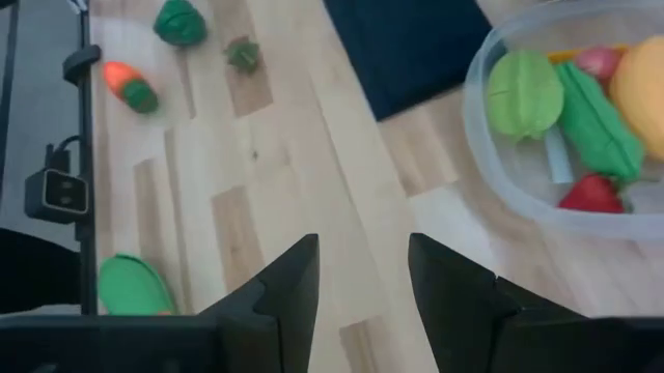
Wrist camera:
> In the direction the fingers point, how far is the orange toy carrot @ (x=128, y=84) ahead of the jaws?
0.287 m
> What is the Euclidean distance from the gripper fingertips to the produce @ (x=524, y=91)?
0.198 m
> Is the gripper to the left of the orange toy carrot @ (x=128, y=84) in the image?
no
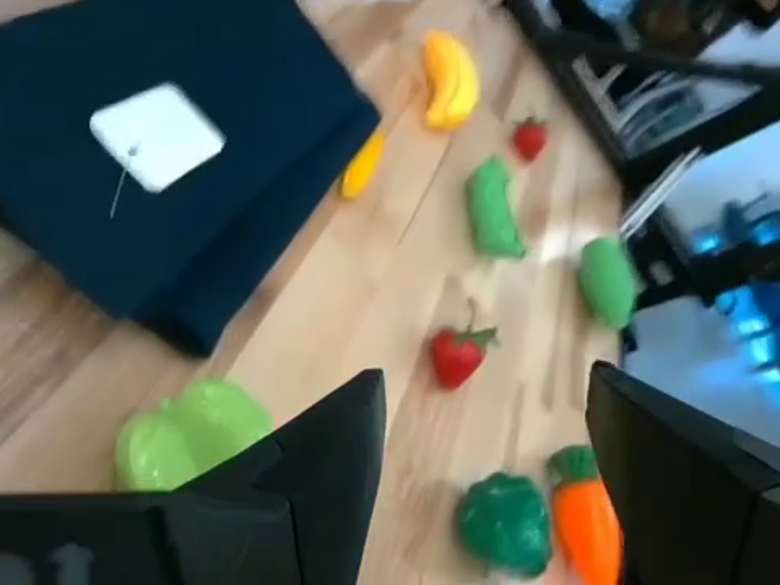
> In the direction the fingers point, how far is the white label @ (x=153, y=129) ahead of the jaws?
0.130 m
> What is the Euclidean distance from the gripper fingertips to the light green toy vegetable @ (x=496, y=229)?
0.283 m
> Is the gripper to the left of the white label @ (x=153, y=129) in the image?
no
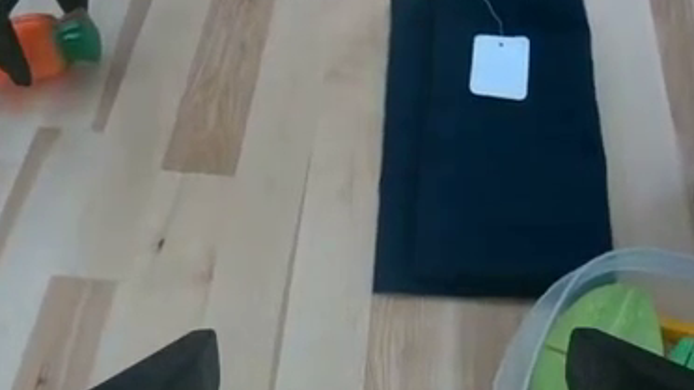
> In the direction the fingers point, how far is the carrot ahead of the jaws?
0.312 m
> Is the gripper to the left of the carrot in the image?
no
